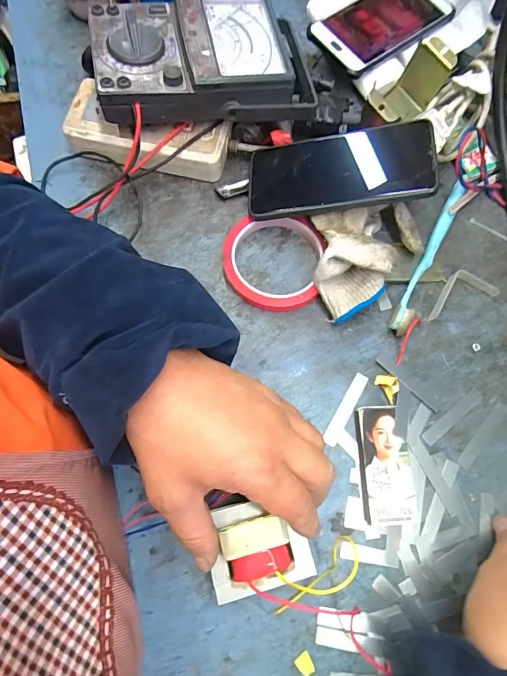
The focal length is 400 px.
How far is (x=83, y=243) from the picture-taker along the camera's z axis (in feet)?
0.96

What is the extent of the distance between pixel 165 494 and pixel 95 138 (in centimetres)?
33.4

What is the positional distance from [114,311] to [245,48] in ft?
0.93

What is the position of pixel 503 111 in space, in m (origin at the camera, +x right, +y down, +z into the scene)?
(0.240, -0.217, 0.386)

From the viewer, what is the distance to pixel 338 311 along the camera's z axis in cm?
34.5

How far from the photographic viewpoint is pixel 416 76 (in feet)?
1.37

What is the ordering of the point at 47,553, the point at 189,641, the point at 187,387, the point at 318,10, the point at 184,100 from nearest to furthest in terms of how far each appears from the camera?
1. the point at 47,553
2. the point at 187,387
3. the point at 189,641
4. the point at 184,100
5. the point at 318,10

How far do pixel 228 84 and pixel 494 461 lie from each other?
385mm

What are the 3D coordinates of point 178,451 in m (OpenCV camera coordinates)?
(-0.042, 0.064, 0.224)

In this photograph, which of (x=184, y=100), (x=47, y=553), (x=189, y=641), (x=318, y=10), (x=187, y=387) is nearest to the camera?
(x=47, y=553)

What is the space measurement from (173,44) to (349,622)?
1.606 ft

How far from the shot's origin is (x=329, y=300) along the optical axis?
0.35 meters

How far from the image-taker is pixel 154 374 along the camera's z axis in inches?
8.53

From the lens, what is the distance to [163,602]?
289 mm

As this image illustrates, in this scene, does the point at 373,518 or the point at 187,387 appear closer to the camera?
the point at 187,387

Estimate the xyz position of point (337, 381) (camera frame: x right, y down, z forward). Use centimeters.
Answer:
(7.3, 3.8, 34.5)

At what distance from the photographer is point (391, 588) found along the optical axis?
29.3 cm

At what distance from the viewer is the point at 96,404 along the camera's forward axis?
0.22m

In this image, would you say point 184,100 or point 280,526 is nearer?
point 280,526

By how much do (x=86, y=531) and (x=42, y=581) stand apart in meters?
0.03

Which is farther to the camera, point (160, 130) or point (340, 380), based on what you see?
point (160, 130)

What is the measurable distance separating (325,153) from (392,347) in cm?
19.3

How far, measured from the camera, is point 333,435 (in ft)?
1.08
